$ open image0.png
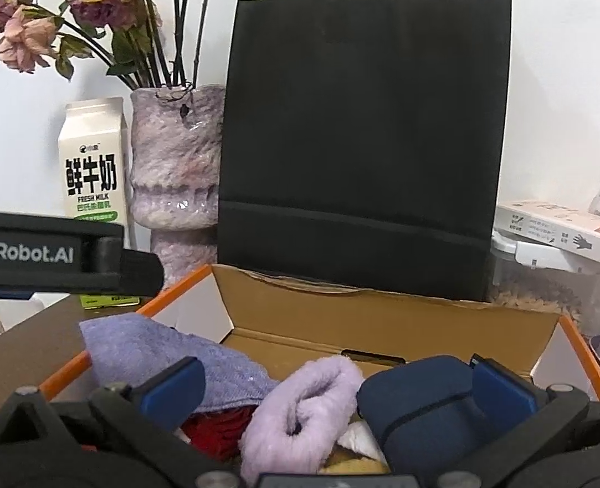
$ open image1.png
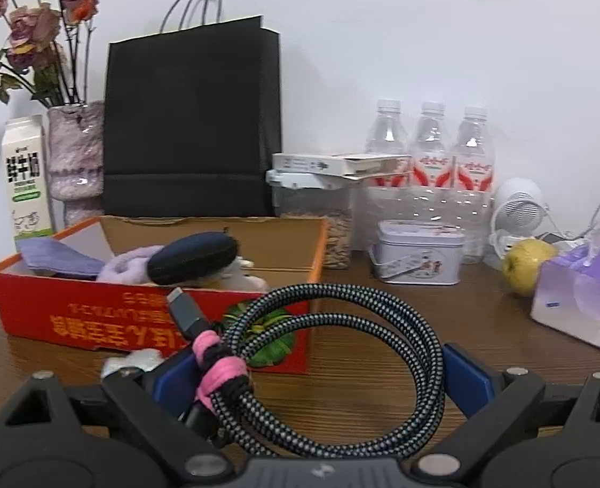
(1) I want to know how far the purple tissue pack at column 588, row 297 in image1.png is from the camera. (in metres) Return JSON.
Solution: {"estimate_m": 0.305}
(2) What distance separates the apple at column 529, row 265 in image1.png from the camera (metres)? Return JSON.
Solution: {"estimate_m": 0.390}
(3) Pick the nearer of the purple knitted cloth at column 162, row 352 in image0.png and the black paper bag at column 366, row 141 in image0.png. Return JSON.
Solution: {"estimate": "purple knitted cloth"}
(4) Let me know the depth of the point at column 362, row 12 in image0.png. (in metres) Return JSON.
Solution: {"estimate_m": 0.301}
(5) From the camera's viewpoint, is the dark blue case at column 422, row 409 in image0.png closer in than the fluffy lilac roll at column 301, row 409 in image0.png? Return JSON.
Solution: {"estimate": true}
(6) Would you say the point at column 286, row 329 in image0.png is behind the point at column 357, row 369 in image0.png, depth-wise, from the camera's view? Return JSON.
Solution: {"estimate": true}
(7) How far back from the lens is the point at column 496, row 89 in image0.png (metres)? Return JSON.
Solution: {"estimate_m": 0.266}
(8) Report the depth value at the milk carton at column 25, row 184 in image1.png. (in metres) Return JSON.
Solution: {"estimate_m": 0.511}
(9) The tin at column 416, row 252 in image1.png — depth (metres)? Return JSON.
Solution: {"estimate_m": 0.456}
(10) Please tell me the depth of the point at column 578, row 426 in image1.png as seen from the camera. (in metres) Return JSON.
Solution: {"estimate_m": 0.056}
